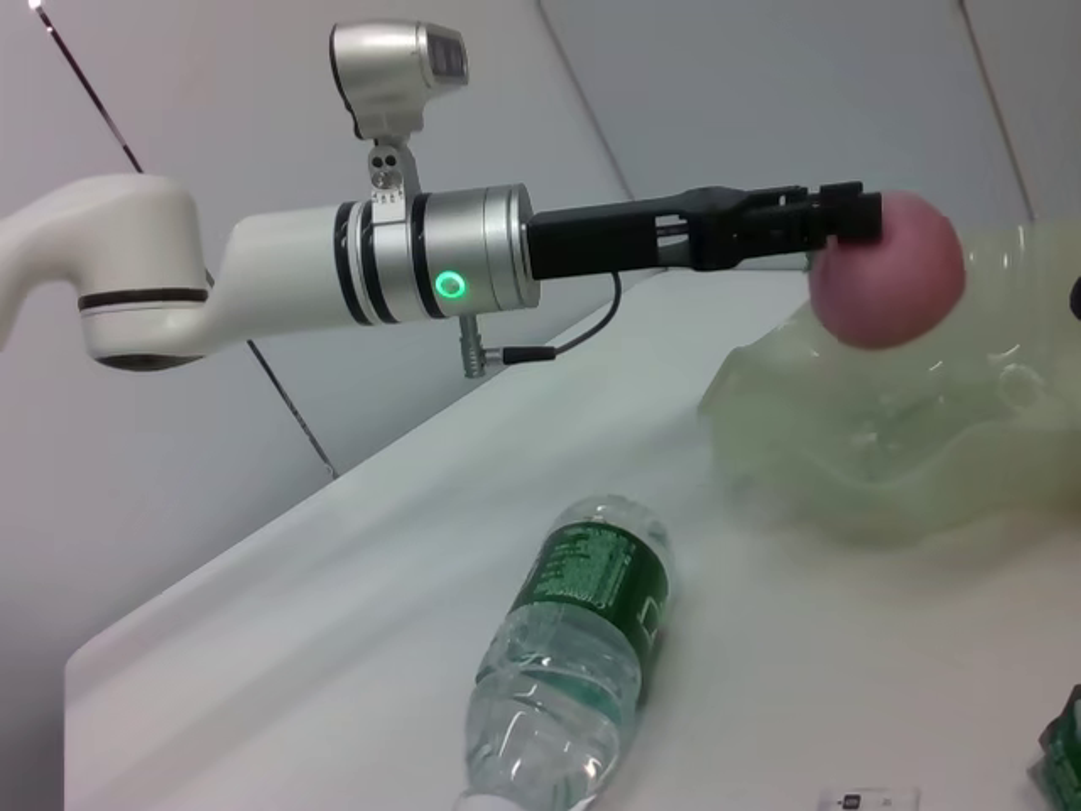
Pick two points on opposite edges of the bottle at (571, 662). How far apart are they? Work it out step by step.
Physical size: about 6.0 cm
Opposite edges: (491, 641), (641, 681)
Size in pixels = sqrt((641 - 491)^2 + (681 - 641)^2) = 155 px
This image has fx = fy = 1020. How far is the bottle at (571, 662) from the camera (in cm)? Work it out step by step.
Depth = focal length * physical size / size in pixels = 1020 * 6.0 / 155 = 39.5 cm
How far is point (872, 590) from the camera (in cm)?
40.4
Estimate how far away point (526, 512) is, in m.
0.616
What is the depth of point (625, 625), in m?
0.393
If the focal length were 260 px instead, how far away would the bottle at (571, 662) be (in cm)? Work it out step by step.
Depth = focal length * physical size / size in pixels = 260 * 6.0 / 155 = 10.1 cm
